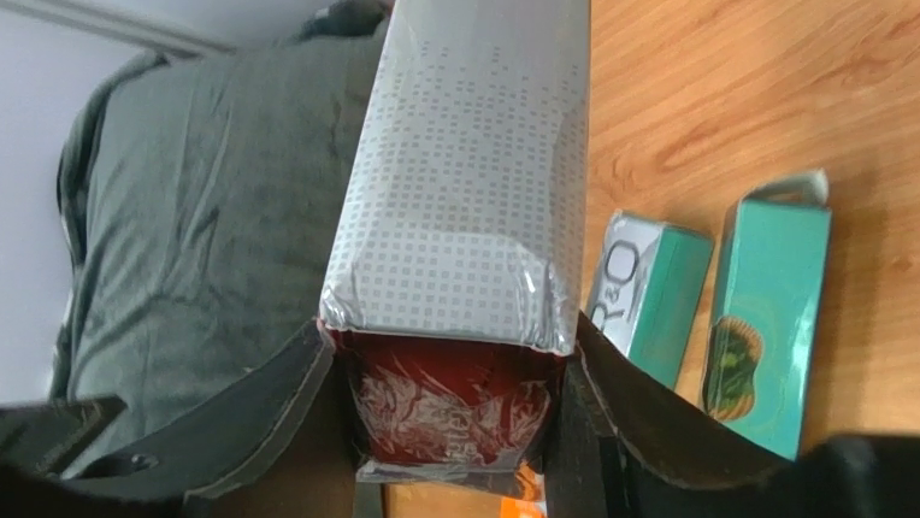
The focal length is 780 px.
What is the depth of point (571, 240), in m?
0.121
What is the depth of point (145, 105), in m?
0.827
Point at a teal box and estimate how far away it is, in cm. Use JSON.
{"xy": [771, 268], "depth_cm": 35.3}
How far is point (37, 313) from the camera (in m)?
0.834
